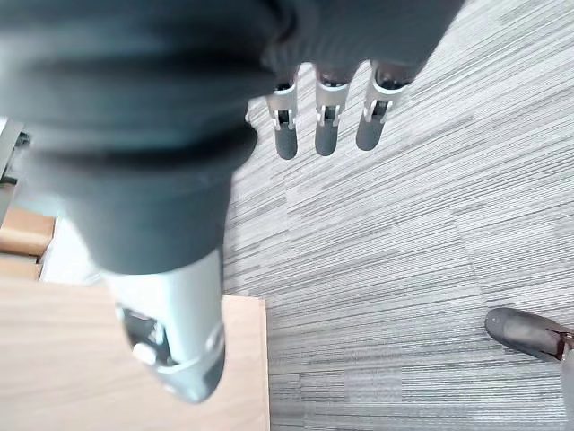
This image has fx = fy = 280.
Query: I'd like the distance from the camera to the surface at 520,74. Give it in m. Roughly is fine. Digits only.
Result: 0.57
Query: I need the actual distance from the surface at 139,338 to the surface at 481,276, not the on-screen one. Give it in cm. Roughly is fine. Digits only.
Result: 62
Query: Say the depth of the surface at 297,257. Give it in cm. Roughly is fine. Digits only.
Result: 80
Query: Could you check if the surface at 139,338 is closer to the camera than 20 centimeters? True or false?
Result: True.
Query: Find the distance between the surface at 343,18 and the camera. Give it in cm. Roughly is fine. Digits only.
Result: 6
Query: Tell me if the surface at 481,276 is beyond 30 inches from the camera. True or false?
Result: False.
